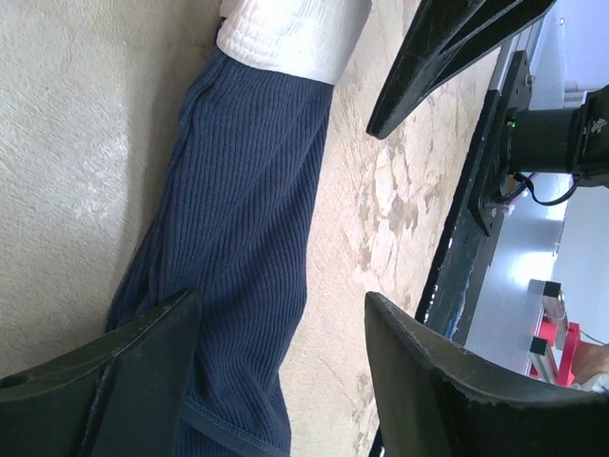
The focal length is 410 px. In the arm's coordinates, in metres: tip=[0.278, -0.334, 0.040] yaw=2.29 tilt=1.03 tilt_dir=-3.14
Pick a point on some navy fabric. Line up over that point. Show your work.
Navy fabric: at (223, 245)
Going straight down, the gripper lands at: (254, 290)
Error right in the picture ≈ -0.012 m
Error up in the picture ≈ 0.018 m
Picture right, in the arm's axes = (cos(yaw), sin(yaw)) = (cos(2.29), sin(2.29)) = (-0.659, 0.752)
Picture up, in the arm's axes = (-sin(yaw), cos(yaw)) = (-0.752, -0.659)
Move = error right * picture right + error up * picture up = -0.012 * (-0.659, 0.752) + 0.018 * (-0.752, -0.659) = (-0.006, -0.021) m
New position = tip + move = (0.278, -0.334) + (-0.006, -0.021) = (0.272, -0.355) m
Length of the move = sqrt((-0.006)^2 + (-0.021)^2) = 0.022 m
Lined up to begin with (within 0.02 m)? 0.022 >= 0.02, so no
